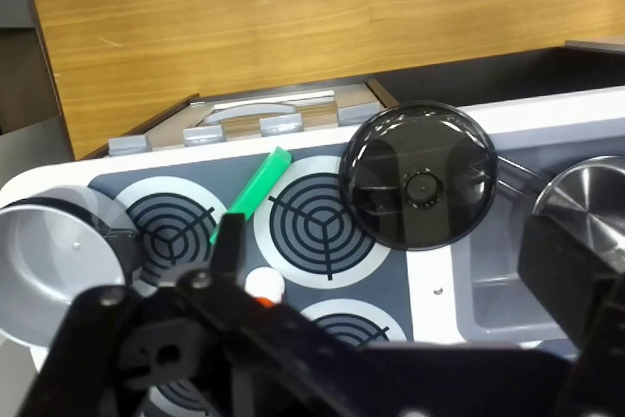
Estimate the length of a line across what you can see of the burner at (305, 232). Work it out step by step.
Real size ≈ 8.1 cm
Edge pixels: (264, 255), (346, 210)
Apparent size = √((346 - 264)² + (255 - 210)²) = 94 px
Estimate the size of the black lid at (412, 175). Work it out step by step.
Real size ≈ 11.9 cm
Edge pixels: (340, 180), (497, 171)
Apparent size = √((497 - 340)² + (180 - 171)²) = 157 px
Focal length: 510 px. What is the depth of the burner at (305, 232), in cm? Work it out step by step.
Depth = focal length × real size / apparent size = 510 × 8.1 / 94 = 43.9 cm
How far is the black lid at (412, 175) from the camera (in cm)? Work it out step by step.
Depth = focal length × real size / apparent size = 510 × 11.9 / 157 = 38.7 cm
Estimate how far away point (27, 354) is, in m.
0.756
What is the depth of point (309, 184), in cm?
41.4
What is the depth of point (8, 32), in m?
1.107
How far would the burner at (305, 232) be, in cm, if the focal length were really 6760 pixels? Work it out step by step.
Depth = focal length × real size / apparent size = 6760 × 8.1 / 94 = 582.5 cm
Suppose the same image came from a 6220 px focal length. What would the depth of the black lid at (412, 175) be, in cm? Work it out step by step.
Depth = focal length × real size / apparent size = 6220 × 11.9 / 157 = 471.5 cm
